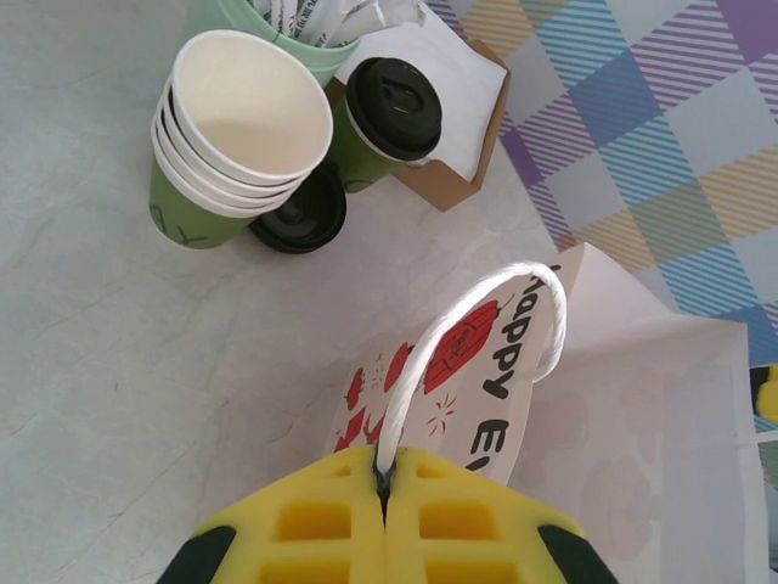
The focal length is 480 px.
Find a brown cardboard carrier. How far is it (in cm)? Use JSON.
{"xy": [472, 170], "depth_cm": 52.3}
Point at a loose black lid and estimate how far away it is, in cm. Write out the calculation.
Pixel: (302, 213)
Edge pixels: (271, 248), (342, 188)
Apparent size = √((342 − 271)² + (248 − 188)²) = 93 px
True size ≈ 8.3 cm
Distance from the camera = focal length × true size / apparent size = 480 × 8.3 / 93 = 42.8 cm
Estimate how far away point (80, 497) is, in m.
0.293
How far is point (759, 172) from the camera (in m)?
0.530
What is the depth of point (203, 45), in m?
0.249
